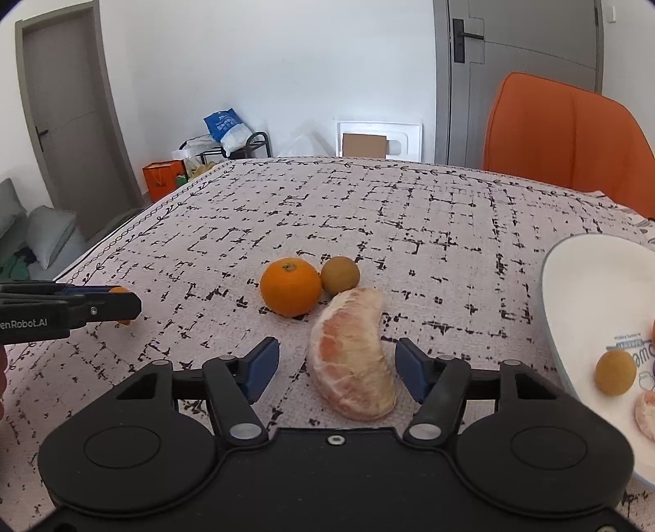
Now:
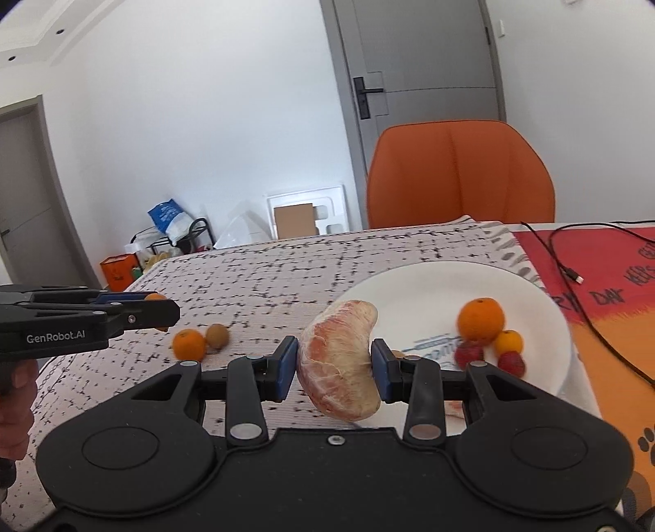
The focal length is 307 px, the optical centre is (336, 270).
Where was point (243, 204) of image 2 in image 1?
[310, 123]
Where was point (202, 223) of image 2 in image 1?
[261, 137]
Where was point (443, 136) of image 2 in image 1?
[567, 99]
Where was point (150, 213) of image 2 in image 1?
[206, 120]
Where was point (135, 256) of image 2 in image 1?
[182, 163]
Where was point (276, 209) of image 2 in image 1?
[346, 135]
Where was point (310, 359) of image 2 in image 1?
moved
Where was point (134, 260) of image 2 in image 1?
[180, 168]
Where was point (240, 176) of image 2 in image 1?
[311, 95]
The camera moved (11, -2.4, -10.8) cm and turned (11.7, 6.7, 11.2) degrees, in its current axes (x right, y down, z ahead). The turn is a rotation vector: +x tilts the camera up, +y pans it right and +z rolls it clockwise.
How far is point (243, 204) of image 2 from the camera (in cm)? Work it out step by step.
Match in image 1: (310, 123)
Lens distortion: too large to triangulate
Depth ≈ 184.2 cm
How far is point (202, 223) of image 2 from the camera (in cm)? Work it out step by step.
Match in image 1: (261, 137)
Lens distortion: too large to triangulate
Depth ≈ 190.2 cm
